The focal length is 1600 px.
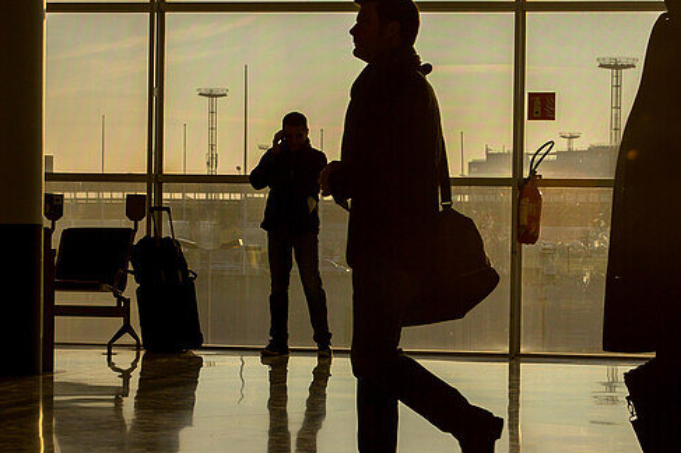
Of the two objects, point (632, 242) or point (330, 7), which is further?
point (330, 7)

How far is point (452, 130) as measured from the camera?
12.6 metres

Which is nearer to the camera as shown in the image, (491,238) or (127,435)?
(127,435)

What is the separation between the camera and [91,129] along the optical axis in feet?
43.4

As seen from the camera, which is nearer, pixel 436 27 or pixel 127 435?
pixel 127 435

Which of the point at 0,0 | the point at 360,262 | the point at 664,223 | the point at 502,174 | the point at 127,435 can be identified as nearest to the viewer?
the point at 664,223

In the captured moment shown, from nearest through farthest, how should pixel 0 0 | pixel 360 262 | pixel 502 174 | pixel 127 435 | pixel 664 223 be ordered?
pixel 664 223
pixel 360 262
pixel 127 435
pixel 0 0
pixel 502 174

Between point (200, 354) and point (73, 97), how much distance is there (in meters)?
2.78

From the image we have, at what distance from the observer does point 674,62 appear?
298 cm

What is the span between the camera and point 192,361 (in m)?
10.9

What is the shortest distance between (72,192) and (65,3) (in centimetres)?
154

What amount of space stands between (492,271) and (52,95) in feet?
29.2

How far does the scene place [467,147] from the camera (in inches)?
493

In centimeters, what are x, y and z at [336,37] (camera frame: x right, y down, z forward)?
(-3, -151, 1280)

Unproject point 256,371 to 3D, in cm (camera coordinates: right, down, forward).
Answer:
(-53, 91, 1011)

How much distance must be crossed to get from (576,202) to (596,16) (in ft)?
4.75

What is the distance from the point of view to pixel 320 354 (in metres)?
11.3

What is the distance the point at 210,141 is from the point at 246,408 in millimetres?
5549

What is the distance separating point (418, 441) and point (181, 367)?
3.98 meters

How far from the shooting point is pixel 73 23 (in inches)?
521

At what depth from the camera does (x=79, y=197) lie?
13.2 meters

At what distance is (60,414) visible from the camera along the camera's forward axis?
24.4 ft

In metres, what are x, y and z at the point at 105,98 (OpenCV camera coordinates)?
(-1.91, -1.04, 13.20)
